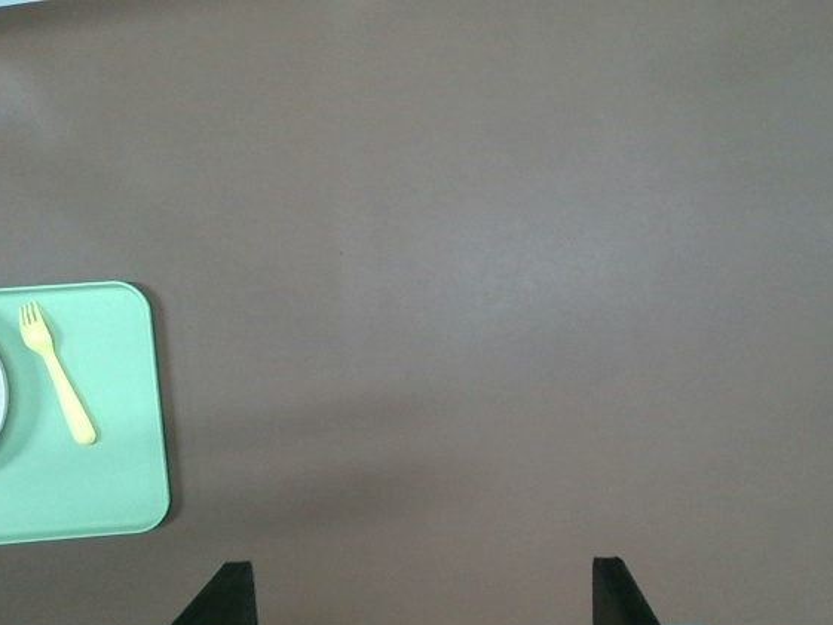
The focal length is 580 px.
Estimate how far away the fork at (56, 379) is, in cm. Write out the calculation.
Real size ≈ 15.8 cm
Opposite edges: (23, 305), (87, 445)
Size in the image = sqrt((87 - 23)^2 + (445 - 305)^2) = 154 px
Depth = focal length * real size / size in the image = 580 * 15.8 / 154 = 59.5 cm
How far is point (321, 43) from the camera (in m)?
0.592
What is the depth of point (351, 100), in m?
0.597
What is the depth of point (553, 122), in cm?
60.7
